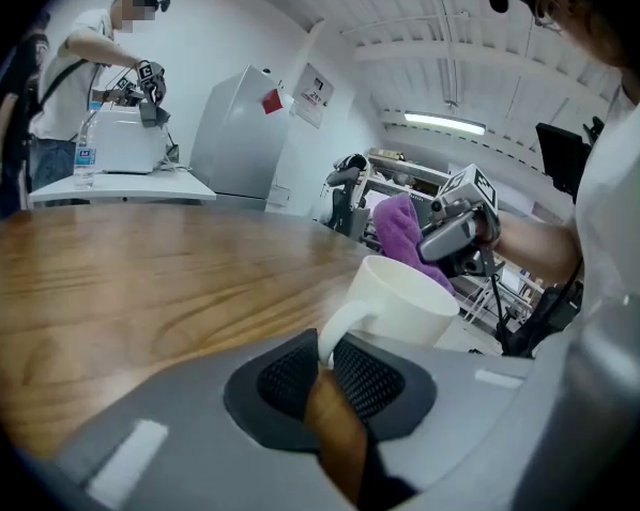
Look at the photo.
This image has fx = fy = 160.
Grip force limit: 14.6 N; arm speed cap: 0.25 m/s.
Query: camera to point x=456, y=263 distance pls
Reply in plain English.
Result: 20.8 cm or so.
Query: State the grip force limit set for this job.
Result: The grip force limit is 14.6 N.
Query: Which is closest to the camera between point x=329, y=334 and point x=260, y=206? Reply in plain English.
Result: It's point x=329, y=334.
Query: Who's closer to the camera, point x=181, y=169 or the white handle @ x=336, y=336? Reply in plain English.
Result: Going with the white handle @ x=336, y=336.
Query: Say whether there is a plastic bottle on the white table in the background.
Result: Yes, there is.
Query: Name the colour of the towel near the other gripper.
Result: The towel is purple.
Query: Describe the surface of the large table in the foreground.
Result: A shiny brown wooden tabletop.
